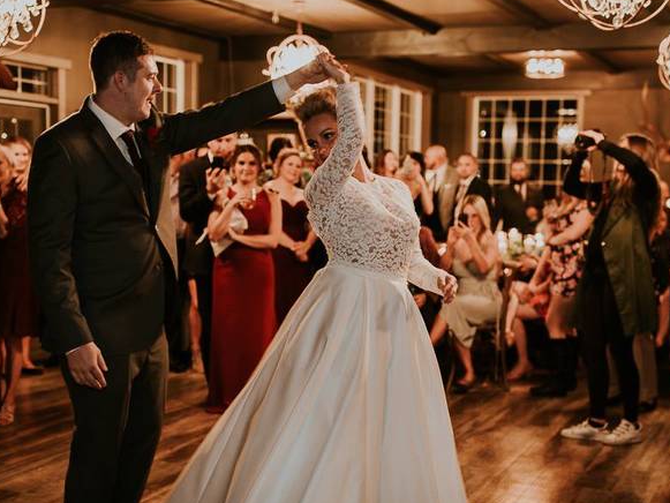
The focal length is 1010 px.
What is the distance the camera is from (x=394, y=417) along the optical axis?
2.92 m

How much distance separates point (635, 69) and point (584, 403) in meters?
10.3

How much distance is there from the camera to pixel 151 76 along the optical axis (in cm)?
288

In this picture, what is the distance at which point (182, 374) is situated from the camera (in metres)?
6.96

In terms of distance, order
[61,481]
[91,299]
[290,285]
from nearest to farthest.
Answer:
[91,299]
[61,481]
[290,285]

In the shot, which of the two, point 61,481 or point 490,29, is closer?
point 61,481

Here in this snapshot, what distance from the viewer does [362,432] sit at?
2836 mm

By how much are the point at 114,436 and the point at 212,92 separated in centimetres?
956

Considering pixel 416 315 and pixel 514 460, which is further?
pixel 514 460

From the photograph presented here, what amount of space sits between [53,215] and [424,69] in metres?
13.6

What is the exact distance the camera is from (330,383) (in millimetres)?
2879

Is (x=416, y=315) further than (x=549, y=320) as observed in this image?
No

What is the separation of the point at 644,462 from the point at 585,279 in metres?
0.98

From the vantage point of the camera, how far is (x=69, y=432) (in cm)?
509

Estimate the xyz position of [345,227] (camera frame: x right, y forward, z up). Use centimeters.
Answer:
(3, 305, 7)

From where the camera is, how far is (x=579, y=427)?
5.40 m

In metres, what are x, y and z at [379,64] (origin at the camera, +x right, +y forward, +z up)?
(0.63, 14.20, 2.62)

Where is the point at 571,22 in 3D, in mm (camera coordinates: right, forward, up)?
(2563, 11021, 2478)

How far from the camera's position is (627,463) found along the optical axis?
16.0 ft

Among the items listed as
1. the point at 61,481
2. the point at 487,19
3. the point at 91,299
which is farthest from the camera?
the point at 487,19

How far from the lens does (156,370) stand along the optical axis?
9.86ft

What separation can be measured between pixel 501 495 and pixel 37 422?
100 inches

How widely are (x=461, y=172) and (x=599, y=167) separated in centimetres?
753
